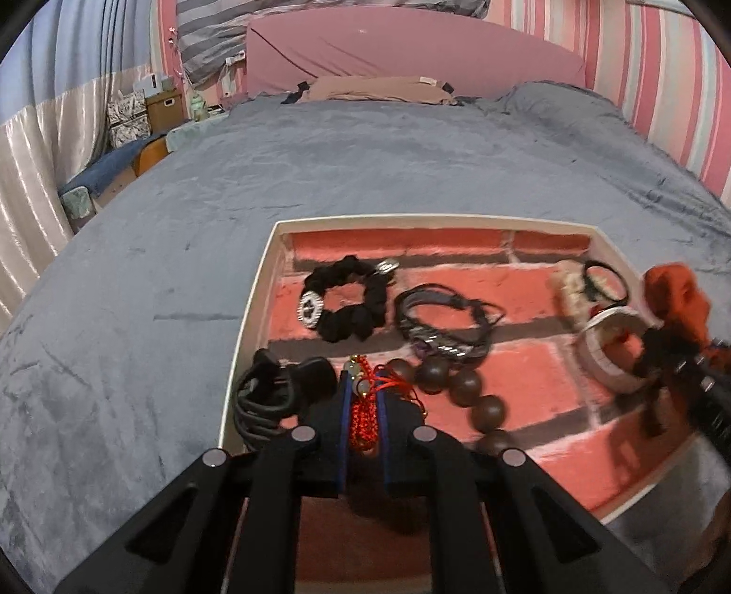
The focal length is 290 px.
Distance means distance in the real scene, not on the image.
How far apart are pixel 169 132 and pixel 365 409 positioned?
5.853 ft

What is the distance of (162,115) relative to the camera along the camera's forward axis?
3.855ft

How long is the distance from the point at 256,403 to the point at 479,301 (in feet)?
0.526

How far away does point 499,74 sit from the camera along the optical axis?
110.9 cm

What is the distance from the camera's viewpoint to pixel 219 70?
3.794ft

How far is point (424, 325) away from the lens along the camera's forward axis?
0.172m

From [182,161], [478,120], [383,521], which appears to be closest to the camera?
[383,521]

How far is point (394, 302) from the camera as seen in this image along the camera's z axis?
193 mm

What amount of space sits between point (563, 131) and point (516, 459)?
1165 millimetres

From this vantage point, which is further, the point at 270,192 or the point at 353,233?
the point at 270,192

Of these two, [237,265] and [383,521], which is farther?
[237,265]

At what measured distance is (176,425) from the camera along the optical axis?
0.132m

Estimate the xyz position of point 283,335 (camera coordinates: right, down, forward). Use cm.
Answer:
(-5.4, 2.5, 18.5)

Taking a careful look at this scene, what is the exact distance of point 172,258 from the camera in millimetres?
244

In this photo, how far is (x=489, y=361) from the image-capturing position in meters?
0.170

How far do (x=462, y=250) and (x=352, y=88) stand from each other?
122.0 cm

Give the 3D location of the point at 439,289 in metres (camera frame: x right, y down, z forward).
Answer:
(0.055, -0.006, 0.214)

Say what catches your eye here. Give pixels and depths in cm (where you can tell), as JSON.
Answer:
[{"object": "coiled black cable", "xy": [267, 394]}, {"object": "shallow white-rimmed tray", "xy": [257, 294], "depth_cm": 17.4}, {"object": "brown bead bracelet", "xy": [460, 386]}, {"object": "white bangle", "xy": [607, 351]}, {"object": "pillow", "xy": [375, 89], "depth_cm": 106.8}, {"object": "black scrunchie", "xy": [347, 299]}]
